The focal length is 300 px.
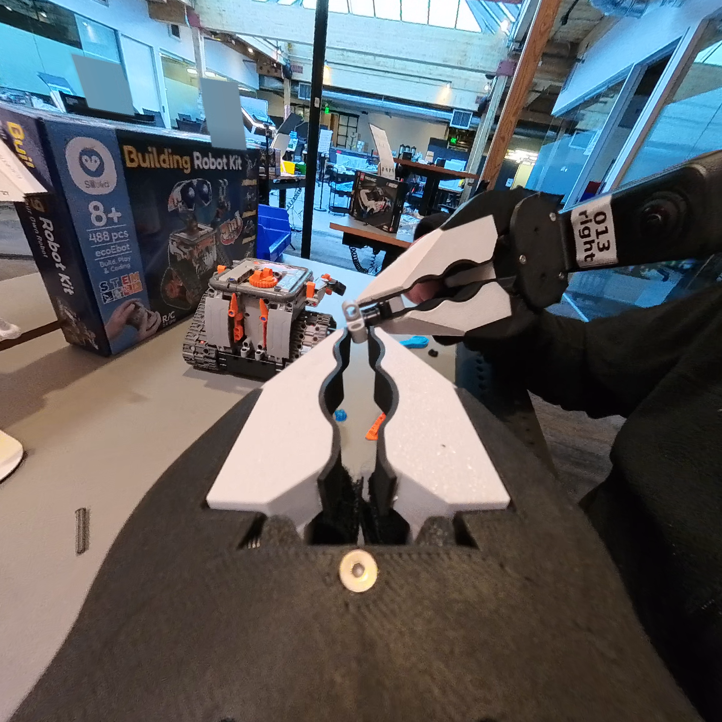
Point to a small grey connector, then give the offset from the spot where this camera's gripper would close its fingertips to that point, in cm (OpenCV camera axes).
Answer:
[353, 318], offset (-0.3, -0.4, -1.3)

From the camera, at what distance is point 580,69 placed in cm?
465.2

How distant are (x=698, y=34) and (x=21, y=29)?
26.667 ft

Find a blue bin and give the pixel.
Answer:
(273,230)

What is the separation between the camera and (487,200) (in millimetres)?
183

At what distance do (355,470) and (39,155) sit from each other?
364 millimetres

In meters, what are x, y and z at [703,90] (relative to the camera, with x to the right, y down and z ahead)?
(3.288, -2.602, 2.909)

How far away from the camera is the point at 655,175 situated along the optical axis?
0.151 metres

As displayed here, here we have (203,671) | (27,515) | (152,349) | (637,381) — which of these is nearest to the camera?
(203,671)

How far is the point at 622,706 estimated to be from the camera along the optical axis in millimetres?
37

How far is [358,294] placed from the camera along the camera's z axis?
641 mm

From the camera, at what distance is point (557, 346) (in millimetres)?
370

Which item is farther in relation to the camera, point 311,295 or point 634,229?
point 311,295

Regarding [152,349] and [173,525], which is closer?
[173,525]

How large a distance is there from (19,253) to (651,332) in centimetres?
346.1

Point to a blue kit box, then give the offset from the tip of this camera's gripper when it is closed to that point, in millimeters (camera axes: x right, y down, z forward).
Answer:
(137, 234), offset (-245, -123, 179)

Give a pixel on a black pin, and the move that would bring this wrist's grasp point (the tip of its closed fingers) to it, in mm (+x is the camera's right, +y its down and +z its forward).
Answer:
(374, 310), offset (7, -11, 5)

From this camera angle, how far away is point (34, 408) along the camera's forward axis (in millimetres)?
277

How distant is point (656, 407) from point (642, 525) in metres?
0.106

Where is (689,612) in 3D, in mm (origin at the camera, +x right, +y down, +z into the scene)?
(197, 151, 181)

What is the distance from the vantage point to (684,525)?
0.200 m
